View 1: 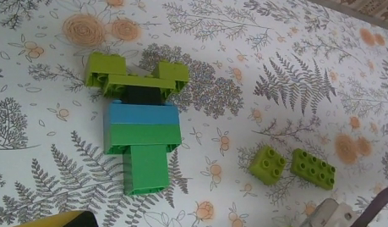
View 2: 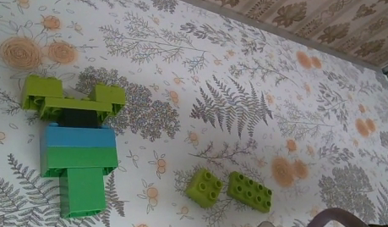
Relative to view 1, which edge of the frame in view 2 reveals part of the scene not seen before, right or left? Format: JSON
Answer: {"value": "right"}
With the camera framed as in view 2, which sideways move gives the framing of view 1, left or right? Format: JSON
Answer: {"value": "left"}
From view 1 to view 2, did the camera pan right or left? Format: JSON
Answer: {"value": "right"}
